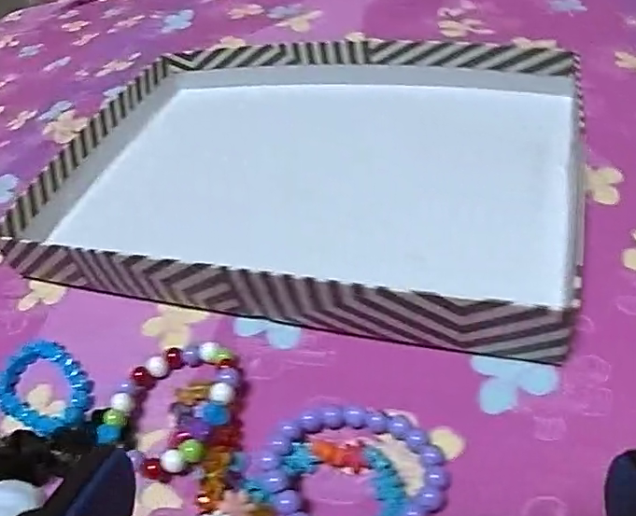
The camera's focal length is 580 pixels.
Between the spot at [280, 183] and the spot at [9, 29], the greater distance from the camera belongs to the spot at [9, 29].
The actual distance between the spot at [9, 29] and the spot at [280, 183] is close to 733 millimeters.
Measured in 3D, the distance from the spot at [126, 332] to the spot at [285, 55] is 246 millimeters.
